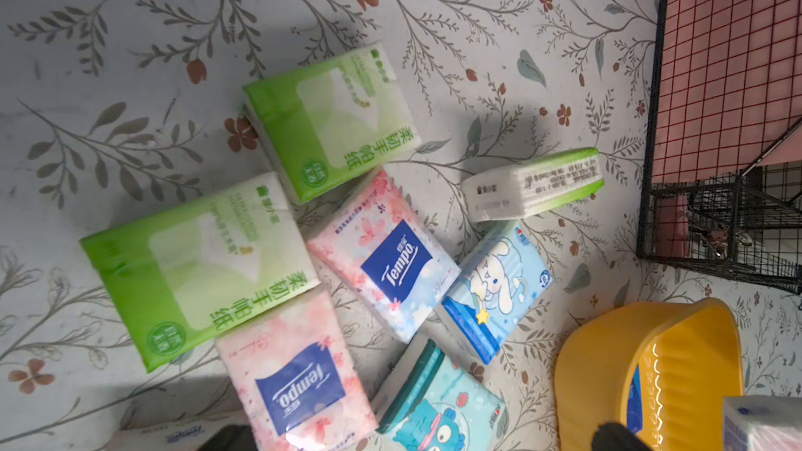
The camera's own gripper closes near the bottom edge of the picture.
(1) how far is the hand from the pink packet located at column 284, row 353 at the finger tips
Measure in inches.
Solution: 3.4 inches
(2) In this wrist-cam shot, is the green packet located at column 198, row 266 right of the fingers? Reply YES or NO.
Solution: NO
(3) The pale blue packet located at column 505, row 277 sideways from the fingers: how far? Measure in inches.
Solution: Right by 2.1 inches
